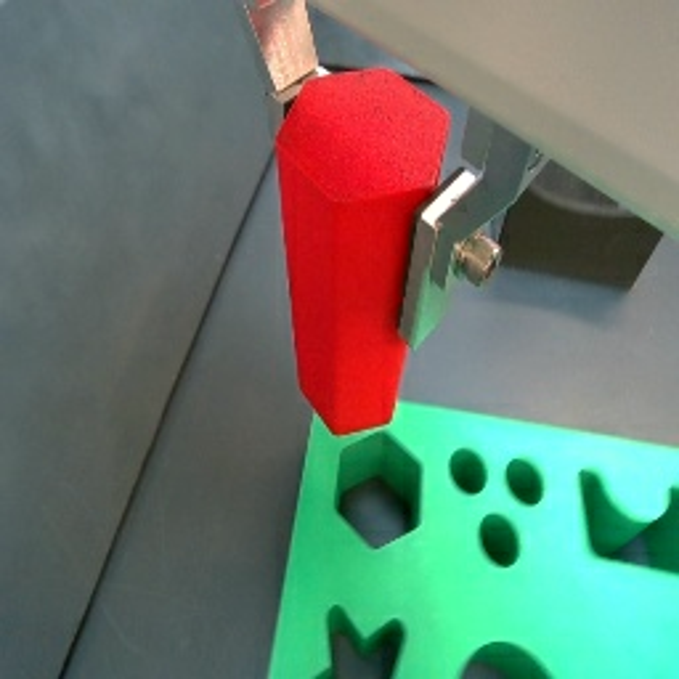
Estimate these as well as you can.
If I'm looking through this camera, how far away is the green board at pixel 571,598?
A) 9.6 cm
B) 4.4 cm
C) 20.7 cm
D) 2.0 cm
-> C
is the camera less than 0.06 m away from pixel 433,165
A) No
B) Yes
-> A
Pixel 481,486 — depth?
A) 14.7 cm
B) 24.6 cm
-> B
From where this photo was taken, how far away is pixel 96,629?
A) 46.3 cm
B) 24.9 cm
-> B
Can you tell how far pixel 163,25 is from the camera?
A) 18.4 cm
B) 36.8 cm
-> B
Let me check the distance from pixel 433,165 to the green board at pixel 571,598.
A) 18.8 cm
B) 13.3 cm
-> A
